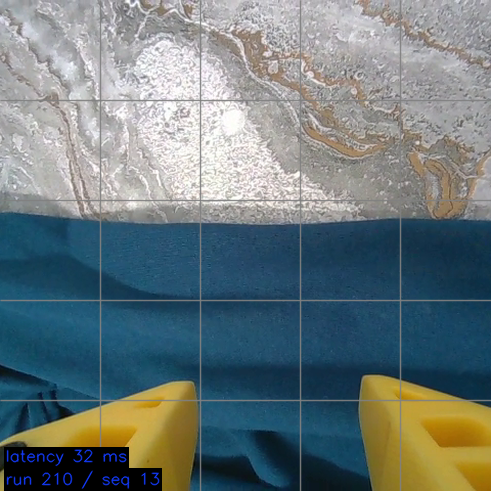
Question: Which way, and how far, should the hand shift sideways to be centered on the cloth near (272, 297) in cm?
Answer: Left 0.1 cm.

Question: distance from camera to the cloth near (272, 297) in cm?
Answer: ~16.1 cm.

